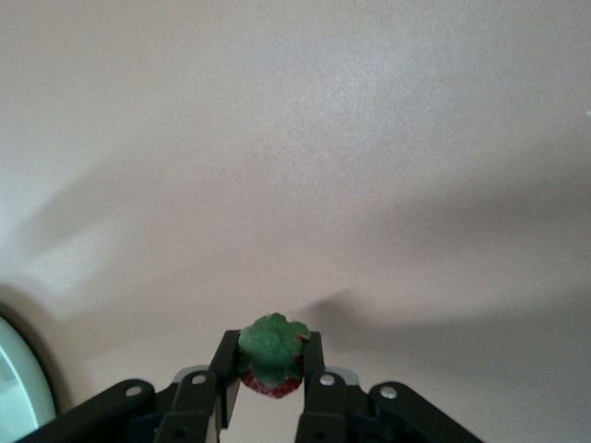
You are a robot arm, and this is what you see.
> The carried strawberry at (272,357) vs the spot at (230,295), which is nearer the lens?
The nearer one is the carried strawberry at (272,357).
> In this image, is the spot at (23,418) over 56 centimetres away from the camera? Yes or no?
No
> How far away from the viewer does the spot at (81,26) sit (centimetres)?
Approximately 22.9 centimetres.
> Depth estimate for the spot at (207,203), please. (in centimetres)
Its depth is about 21.6 centimetres.
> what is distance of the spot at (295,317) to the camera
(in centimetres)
The depth is 20.6 centimetres.
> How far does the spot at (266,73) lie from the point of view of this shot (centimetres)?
I'd say 18.3 centimetres.
